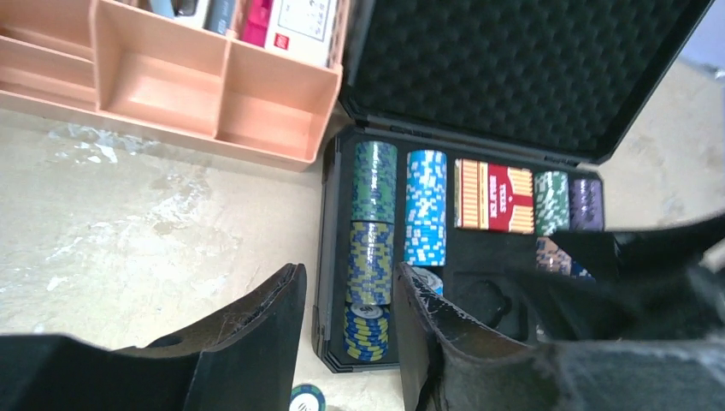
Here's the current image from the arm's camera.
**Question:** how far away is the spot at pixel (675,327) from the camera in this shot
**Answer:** 172mm

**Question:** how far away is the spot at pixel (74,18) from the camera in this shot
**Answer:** 248mm

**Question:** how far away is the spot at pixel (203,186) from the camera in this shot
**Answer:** 321mm

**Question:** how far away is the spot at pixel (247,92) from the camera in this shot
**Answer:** 332mm

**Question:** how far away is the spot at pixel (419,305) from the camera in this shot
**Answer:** 97mm

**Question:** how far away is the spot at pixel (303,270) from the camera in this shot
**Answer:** 149mm

